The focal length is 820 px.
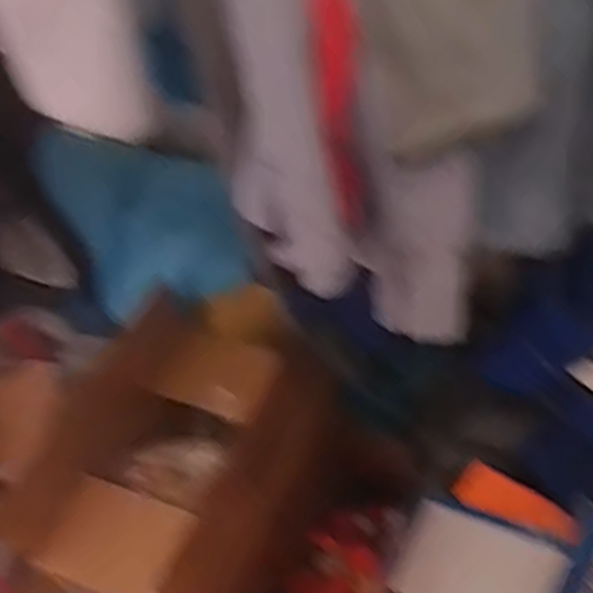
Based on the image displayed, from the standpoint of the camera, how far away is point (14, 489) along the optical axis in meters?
1.373

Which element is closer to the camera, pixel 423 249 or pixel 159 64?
pixel 423 249

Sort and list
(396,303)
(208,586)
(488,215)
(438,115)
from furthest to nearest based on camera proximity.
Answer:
(208,586), (396,303), (488,215), (438,115)

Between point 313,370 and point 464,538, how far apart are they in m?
0.353

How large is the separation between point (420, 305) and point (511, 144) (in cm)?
21.6

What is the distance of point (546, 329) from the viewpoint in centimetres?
97.7

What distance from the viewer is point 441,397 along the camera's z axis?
3.353 feet

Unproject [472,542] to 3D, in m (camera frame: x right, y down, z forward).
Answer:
(0.171, 0.239, 0.767)

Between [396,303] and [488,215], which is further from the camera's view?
[396,303]

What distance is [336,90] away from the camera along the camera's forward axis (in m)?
0.786

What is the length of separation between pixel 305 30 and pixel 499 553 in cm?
51.5

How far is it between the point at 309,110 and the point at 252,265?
2.160 feet

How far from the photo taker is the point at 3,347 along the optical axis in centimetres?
161.8

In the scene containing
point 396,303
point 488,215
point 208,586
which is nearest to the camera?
point 488,215

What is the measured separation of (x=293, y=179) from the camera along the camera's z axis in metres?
0.812

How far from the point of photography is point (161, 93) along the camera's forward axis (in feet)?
3.337

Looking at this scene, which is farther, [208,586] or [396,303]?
[208,586]

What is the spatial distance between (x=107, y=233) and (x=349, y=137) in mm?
659

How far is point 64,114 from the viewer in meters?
1.061

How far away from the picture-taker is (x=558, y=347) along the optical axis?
3.202 feet

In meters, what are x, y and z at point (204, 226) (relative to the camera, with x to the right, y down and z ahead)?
(-0.146, -0.110, 1.388)

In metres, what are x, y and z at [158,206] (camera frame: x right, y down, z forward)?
(-0.212, -0.137, 1.348)

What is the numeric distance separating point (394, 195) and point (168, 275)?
0.683 metres
